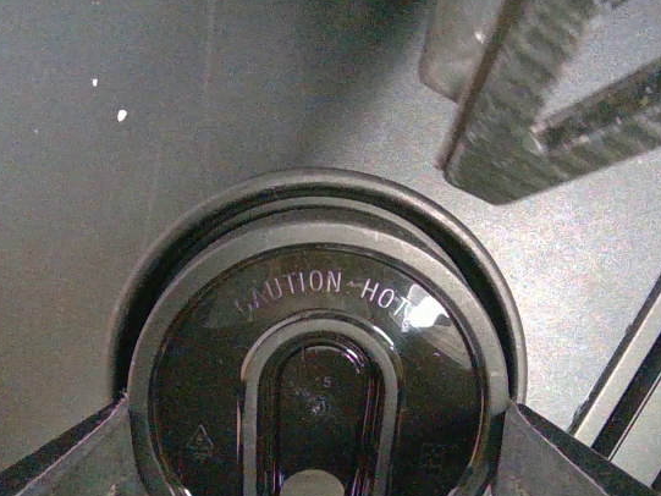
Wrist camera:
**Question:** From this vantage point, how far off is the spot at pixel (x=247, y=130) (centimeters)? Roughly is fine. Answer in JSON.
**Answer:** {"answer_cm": 19}

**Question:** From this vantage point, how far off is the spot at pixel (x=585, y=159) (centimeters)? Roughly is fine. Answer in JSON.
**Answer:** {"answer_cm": 8}

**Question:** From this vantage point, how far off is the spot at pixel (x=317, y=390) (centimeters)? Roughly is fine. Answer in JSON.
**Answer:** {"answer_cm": 9}

